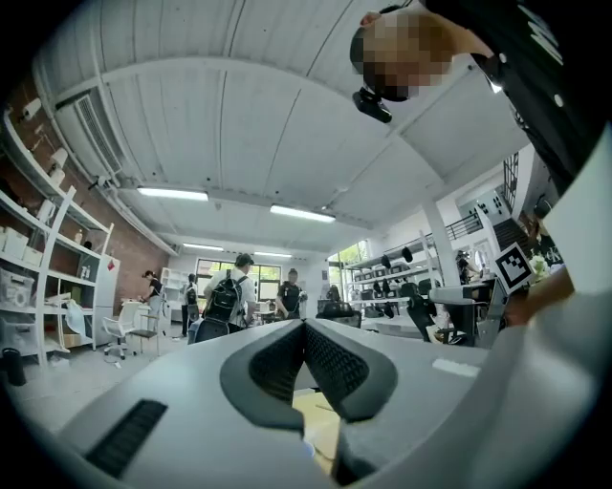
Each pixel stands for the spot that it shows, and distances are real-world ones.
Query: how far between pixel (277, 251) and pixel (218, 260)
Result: approx. 2.66 m
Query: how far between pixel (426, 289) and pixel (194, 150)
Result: approx. 4.22 m
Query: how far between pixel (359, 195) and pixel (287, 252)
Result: approx. 3.65 m
